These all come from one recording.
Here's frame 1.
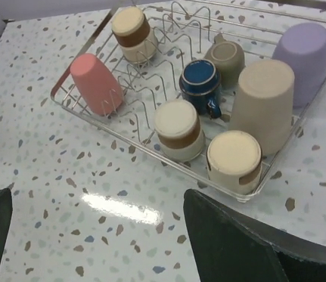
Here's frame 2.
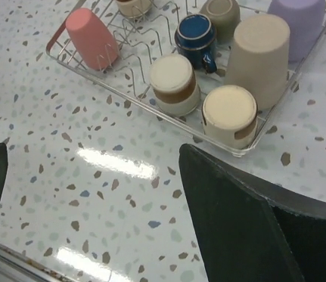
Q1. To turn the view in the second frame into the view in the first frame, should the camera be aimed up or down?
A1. Up.

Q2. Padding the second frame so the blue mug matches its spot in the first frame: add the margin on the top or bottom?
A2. Top.

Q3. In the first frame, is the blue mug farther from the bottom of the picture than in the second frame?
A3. No.

